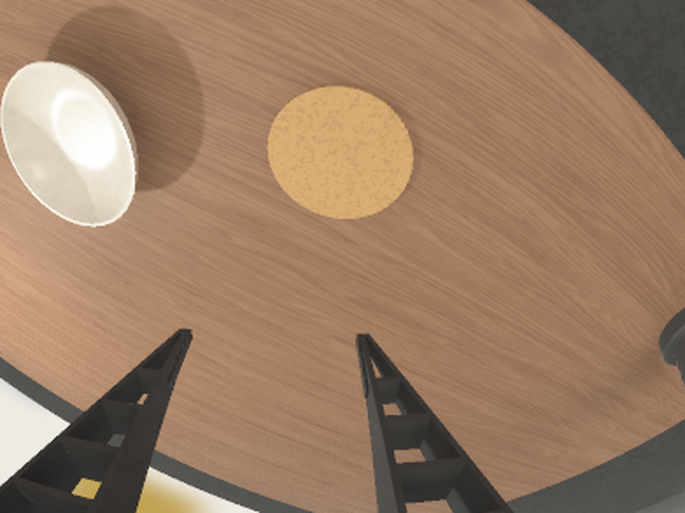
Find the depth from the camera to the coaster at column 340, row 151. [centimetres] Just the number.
26.5
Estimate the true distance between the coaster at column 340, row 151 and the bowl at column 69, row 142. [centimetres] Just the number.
24.4
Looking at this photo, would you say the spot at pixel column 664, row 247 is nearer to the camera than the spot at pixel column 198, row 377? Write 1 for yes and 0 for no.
1
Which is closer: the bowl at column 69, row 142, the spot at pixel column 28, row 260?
bowl at column 69, row 142
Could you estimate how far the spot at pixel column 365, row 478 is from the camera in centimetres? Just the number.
66.5
